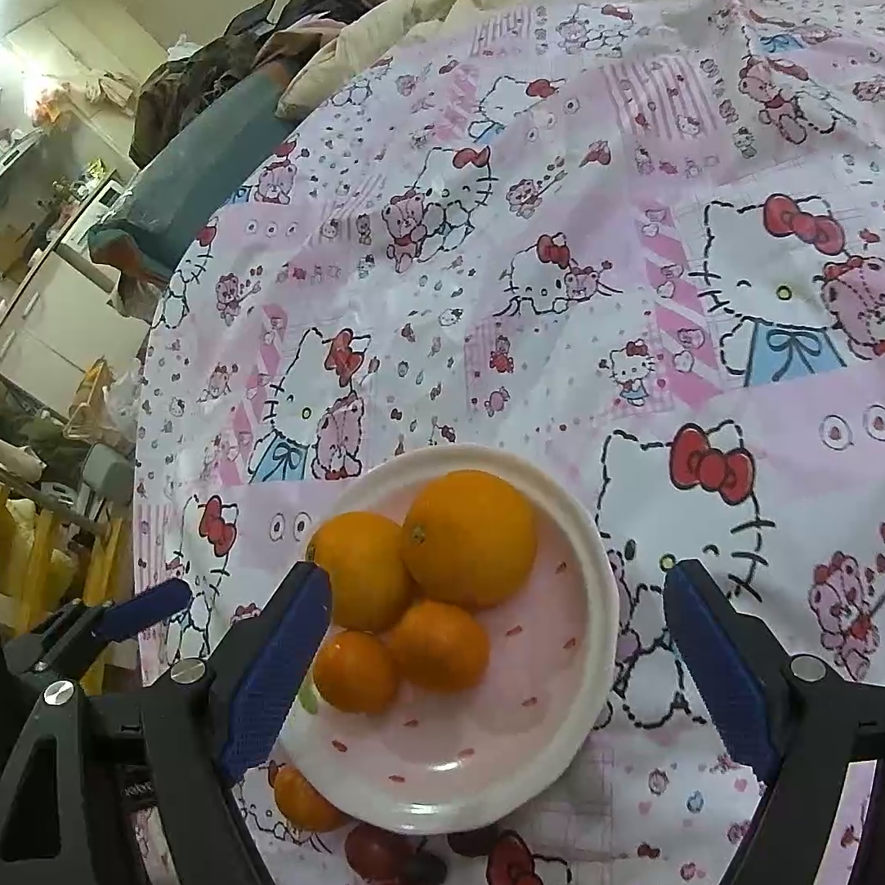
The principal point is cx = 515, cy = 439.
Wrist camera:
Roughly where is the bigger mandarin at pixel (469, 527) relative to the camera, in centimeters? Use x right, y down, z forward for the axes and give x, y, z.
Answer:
(-1.2, 3.9, 21.0)
